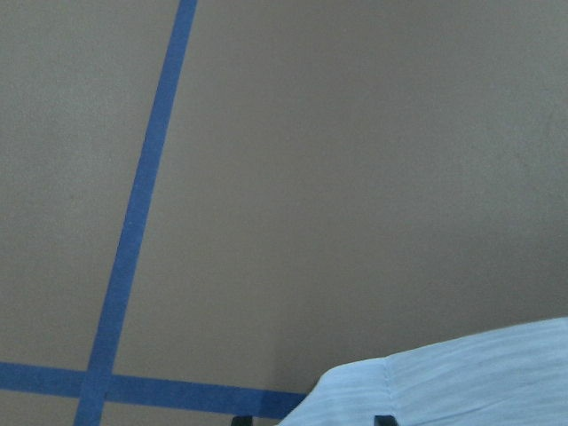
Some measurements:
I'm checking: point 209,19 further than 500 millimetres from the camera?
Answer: Nope
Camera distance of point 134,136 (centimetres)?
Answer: Approximately 21 centimetres
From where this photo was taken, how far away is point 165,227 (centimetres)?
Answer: Approximately 19 centimetres
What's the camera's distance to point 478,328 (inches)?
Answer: Approximately 7 inches
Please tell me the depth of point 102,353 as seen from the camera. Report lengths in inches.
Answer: Approximately 7 inches
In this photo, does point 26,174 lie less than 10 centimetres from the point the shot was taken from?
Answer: Nope
